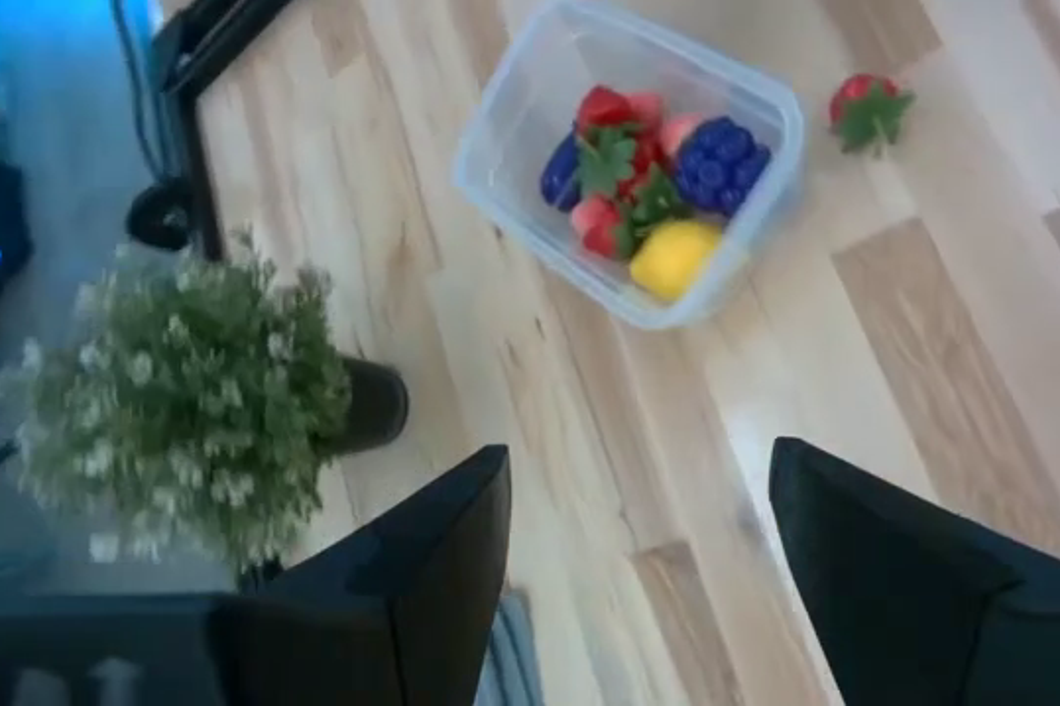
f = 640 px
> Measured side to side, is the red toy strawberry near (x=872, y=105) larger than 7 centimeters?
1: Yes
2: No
2
